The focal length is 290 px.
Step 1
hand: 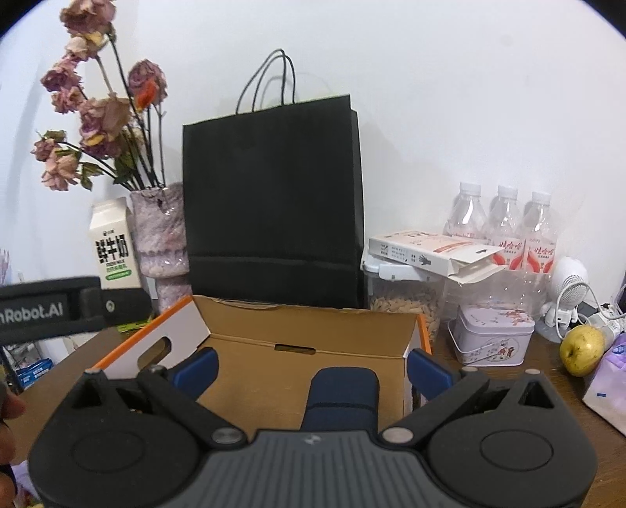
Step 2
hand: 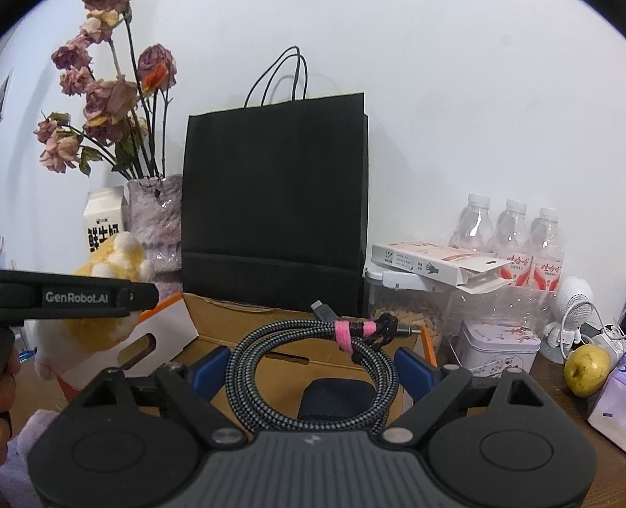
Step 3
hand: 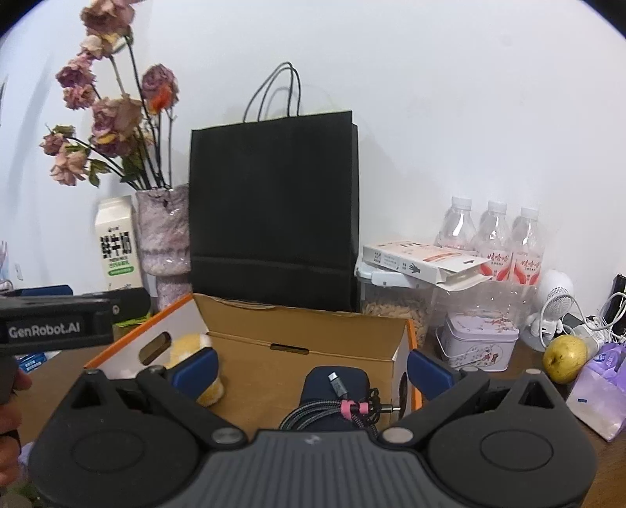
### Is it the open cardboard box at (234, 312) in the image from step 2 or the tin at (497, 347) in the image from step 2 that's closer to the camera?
The tin.

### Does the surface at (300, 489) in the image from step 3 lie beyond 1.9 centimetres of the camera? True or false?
True.

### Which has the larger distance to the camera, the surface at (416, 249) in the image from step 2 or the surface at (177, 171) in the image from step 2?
The surface at (177, 171) in the image from step 2.

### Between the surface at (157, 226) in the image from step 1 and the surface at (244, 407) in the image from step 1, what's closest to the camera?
The surface at (244, 407) in the image from step 1.

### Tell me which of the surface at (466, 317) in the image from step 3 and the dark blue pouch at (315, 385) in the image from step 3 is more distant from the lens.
The surface at (466, 317) in the image from step 3.

